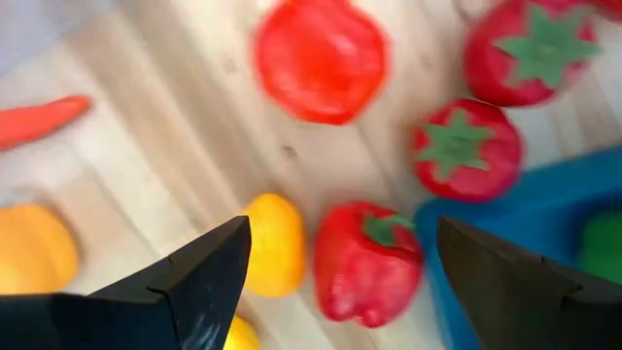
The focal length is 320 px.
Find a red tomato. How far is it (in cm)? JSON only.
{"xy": [321, 58], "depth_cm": 17.2}
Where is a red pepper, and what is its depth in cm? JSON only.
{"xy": [367, 262], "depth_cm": 20.0}
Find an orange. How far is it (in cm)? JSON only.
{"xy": [274, 242], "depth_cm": 21.5}
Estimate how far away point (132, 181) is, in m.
0.251
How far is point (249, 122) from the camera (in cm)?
23.9
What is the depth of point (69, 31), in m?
0.221
